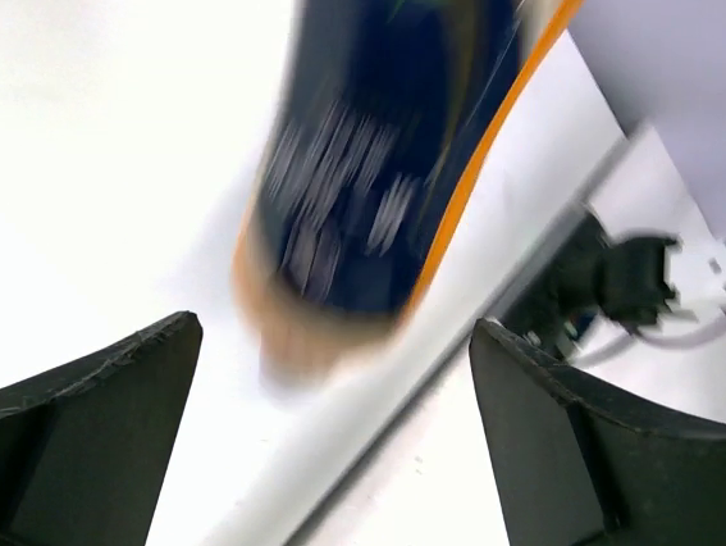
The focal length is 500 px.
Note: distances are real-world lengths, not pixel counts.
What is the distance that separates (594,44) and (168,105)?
0.56 meters

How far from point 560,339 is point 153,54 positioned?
484mm

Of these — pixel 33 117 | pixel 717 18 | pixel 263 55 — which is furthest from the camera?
pixel 717 18

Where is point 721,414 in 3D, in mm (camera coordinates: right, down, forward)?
(522, 206, 736)

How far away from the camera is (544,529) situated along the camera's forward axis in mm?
94

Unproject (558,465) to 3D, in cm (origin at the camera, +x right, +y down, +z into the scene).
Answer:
(3.4, 3.3, 8.7)

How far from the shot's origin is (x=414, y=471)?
475mm

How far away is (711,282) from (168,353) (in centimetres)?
43.4

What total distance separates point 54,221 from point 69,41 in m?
0.13

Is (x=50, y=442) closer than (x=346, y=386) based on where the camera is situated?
Yes

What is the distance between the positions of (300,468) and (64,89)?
1.143 feet

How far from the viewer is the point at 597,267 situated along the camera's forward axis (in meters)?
0.51

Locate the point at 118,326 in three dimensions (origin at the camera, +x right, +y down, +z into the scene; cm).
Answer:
(-18.0, 3.9, 36.5)

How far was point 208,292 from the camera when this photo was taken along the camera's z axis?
39.8cm

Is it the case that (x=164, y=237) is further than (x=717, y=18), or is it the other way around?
(x=717, y=18)

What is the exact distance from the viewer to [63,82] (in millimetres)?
356

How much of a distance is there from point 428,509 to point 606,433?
455 mm

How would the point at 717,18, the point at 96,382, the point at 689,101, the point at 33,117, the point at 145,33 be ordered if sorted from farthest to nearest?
1. the point at 689,101
2. the point at 717,18
3. the point at 145,33
4. the point at 33,117
5. the point at 96,382

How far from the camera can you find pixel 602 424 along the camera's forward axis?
0.07 meters

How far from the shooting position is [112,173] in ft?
1.21

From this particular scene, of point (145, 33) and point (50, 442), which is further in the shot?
point (145, 33)

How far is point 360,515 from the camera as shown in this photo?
0.45 metres

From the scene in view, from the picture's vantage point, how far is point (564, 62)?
622 millimetres
